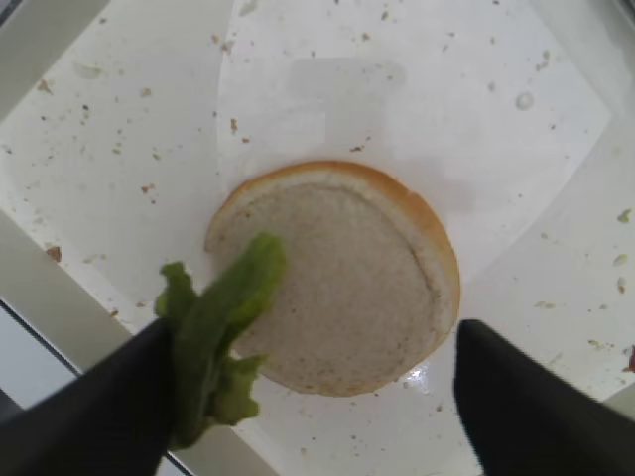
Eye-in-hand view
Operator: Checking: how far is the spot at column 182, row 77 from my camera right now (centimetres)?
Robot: Roughly 16.9 centimetres.
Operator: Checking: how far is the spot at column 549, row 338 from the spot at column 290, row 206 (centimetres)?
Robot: Roughly 11.4 centimetres.
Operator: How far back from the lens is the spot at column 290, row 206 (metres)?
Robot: Roughly 0.168 metres.
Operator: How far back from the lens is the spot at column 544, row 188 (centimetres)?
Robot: Roughly 17.4 centimetres.
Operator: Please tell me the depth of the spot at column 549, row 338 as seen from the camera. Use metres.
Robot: Roughly 0.191 metres.
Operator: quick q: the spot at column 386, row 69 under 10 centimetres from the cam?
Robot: Nope.
